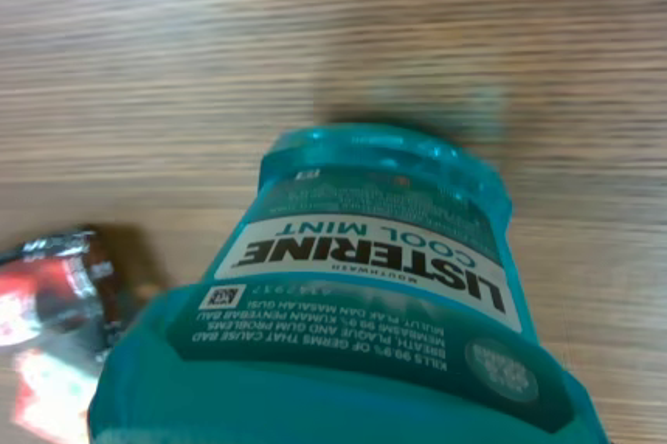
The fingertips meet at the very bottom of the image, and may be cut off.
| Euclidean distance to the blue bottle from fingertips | 1.5 inches. |
